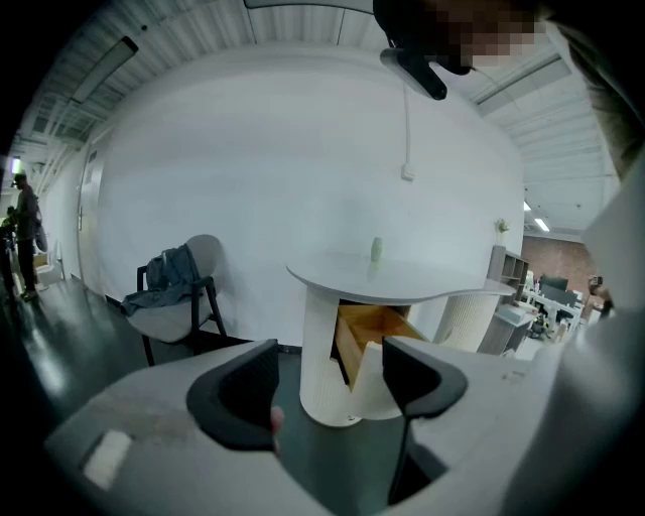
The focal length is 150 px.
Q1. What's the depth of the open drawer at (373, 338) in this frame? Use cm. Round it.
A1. 47 cm

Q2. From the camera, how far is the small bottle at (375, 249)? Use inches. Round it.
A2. 30 in

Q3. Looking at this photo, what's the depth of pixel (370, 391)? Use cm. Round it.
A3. 23 cm

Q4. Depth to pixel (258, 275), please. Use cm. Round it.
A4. 86 cm

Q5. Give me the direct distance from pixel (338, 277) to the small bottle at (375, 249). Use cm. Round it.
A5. 46 cm

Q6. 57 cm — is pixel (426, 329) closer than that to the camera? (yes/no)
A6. no

